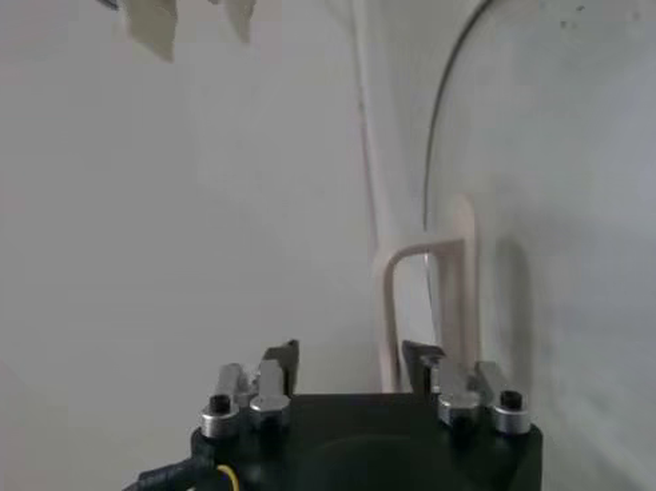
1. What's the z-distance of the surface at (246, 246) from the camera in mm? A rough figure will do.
619 millimetres
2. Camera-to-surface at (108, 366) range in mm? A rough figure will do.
627 millimetres
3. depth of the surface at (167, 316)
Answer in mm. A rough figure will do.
623 millimetres
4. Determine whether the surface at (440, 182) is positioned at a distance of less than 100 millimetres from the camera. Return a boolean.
False
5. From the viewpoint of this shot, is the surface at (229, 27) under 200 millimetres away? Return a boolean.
False
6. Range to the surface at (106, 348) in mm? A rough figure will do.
623 millimetres
